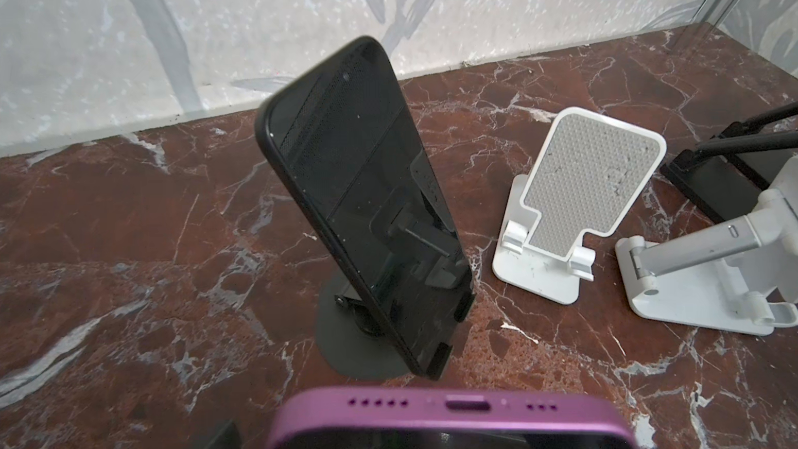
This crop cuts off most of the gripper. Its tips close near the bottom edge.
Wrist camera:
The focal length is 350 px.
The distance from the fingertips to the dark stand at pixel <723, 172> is 0.429 metres.
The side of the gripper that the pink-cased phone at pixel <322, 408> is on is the left.
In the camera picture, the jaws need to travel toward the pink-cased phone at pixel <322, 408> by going up.
